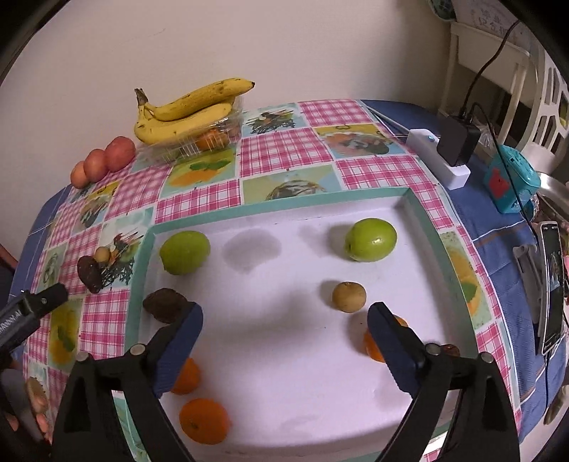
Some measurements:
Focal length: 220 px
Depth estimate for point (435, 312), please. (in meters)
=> It's roughly 0.157m from the lens.
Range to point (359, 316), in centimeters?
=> It's roughly 16.8cm from the lens.
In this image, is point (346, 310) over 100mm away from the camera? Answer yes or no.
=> yes
